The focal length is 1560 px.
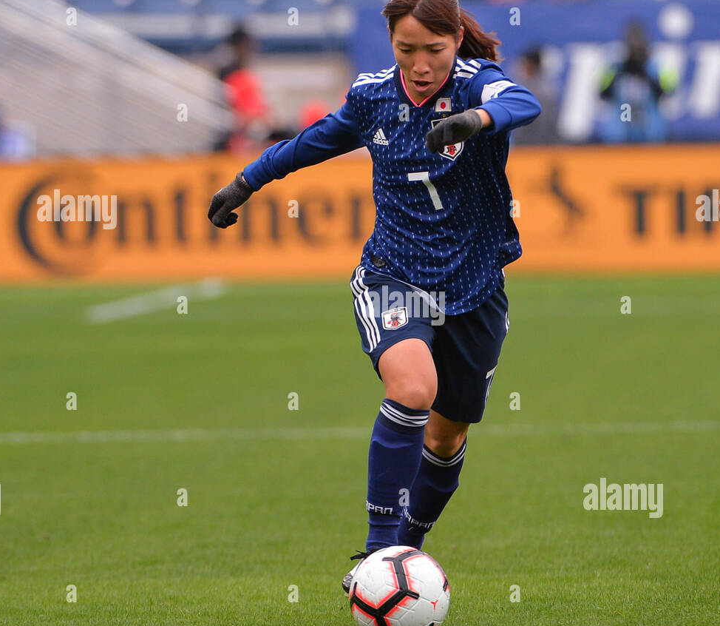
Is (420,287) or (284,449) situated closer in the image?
(420,287)

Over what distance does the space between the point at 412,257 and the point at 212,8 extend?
67.9 feet

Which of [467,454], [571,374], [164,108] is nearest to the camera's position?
[467,454]

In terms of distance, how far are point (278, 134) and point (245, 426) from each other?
1096 centimetres

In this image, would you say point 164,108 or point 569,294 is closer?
point 569,294

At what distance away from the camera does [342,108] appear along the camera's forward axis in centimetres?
497

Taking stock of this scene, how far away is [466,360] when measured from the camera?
15.8ft

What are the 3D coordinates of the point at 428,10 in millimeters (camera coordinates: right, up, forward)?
(194, 855, 4437)

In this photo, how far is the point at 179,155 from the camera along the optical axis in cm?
1996

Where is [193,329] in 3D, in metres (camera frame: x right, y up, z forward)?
(-1.45, -0.14, 13.61)

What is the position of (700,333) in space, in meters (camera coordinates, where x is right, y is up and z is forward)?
(2.69, -0.16, 12.30)

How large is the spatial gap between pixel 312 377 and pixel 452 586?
5.76 meters

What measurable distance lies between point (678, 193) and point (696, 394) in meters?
8.47

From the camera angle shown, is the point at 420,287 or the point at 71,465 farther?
the point at 71,465

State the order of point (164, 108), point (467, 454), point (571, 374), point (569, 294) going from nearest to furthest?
point (467, 454) < point (571, 374) < point (569, 294) < point (164, 108)

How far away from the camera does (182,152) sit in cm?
2178

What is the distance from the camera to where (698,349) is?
37.4 ft

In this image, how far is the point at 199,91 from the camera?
2204cm

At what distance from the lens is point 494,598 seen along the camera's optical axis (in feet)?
15.5

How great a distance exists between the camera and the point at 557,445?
25.7 ft

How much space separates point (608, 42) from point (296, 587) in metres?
16.5

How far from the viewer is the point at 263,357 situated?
38.6ft

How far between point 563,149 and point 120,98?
713 centimetres
